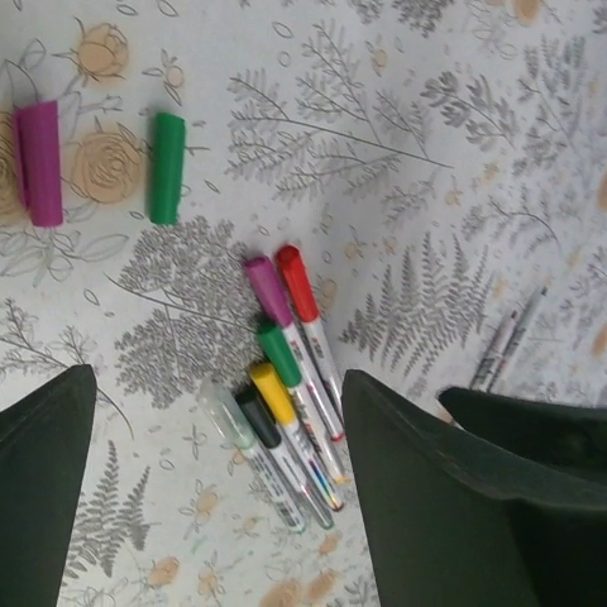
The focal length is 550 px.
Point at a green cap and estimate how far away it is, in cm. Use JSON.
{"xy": [168, 129], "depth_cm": 20.4}
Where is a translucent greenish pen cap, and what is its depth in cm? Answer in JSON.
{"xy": [216, 401], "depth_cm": 26.9}
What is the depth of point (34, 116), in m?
0.174
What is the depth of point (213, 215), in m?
0.238
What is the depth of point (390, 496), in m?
0.107
